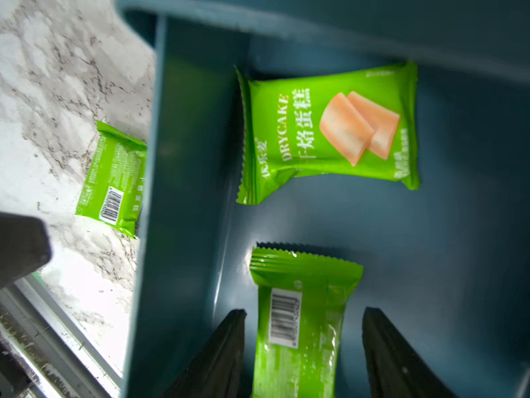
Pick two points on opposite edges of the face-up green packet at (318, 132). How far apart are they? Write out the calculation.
Actual size ≈ 7.2 cm
Opposite edges: (244, 136), (414, 129)
Size in pixels = √((414 − 244)² + (136 − 129)²) = 170 px
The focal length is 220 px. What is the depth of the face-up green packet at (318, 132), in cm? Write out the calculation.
Depth = focal length × actual size ÷ size in pixels = 220 × 7.2 ÷ 170 = 9.3 cm
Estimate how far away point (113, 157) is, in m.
0.18
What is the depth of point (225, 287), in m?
0.12
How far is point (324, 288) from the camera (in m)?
0.10
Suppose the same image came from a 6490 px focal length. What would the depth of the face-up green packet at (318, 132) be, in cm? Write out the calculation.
Depth = focal length × actual size ÷ size in pixels = 6490 × 7.2 ÷ 170 = 274.9 cm
